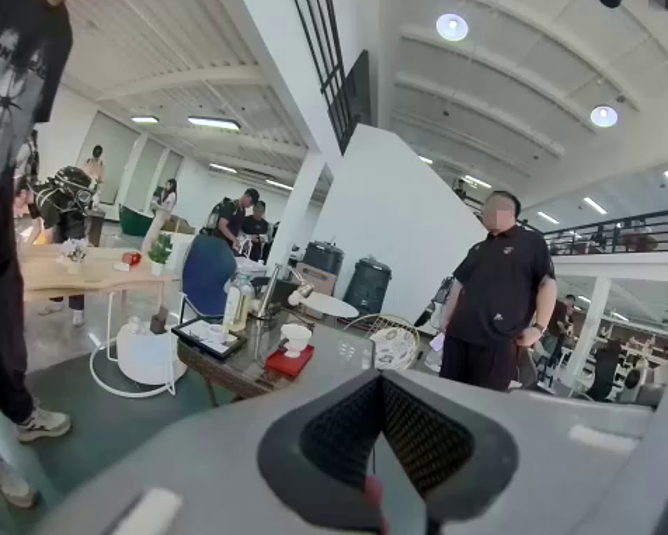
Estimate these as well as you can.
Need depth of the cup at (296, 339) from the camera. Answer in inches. 26.9 in.
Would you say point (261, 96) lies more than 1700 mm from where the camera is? Yes.
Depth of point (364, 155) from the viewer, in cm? 381.0 cm.
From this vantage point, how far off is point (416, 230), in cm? 357.9 cm.
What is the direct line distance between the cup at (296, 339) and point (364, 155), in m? 4.010 m.
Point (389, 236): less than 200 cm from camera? No.
